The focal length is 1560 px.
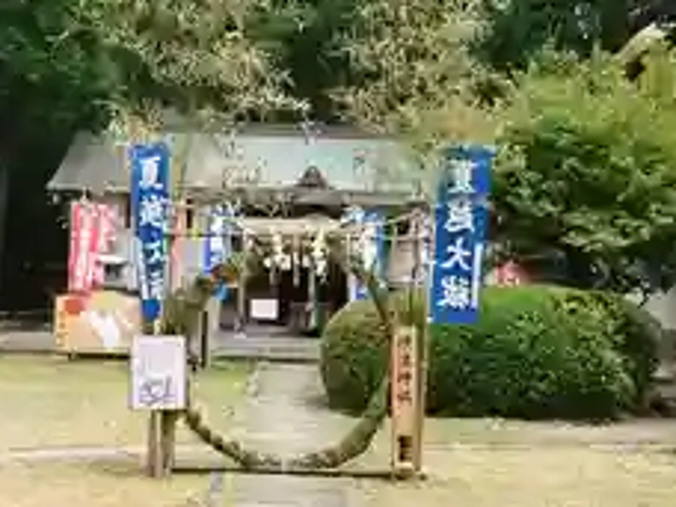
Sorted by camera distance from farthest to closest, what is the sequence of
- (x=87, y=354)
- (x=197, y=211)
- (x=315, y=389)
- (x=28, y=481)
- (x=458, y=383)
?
(x=87, y=354), (x=315, y=389), (x=458, y=383), (x=197, y=211), (x=28, y=481)

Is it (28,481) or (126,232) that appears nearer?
(28,481)

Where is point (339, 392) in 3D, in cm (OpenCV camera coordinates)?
(2, 164, 1825)

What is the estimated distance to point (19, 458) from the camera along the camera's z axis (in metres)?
12.7

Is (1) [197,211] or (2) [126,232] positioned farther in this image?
(2) [126,232]

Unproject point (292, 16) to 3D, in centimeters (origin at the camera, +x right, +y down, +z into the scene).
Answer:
(-96, -493, 3256)

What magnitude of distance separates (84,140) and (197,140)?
5.95 m

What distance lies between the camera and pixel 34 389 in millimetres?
20581

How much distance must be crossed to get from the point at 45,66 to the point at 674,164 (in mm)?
17364

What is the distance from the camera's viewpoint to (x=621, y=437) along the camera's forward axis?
15621 mm

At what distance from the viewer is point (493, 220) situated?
1964 cm

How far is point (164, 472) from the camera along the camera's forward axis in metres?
11.7

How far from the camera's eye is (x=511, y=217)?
767 inches

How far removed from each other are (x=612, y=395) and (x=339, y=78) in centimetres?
1756

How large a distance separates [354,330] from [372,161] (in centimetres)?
1442

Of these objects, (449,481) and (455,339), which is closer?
(449,481)

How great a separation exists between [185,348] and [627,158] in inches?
350

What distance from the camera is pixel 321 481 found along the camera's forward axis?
1167cm

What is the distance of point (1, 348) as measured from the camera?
30605mm

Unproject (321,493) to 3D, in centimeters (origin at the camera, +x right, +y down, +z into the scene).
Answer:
(-12, 170, 1101)

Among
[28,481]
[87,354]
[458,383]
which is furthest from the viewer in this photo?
[87,354]

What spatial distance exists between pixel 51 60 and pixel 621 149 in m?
17.0

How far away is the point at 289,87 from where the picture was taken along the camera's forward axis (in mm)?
33962
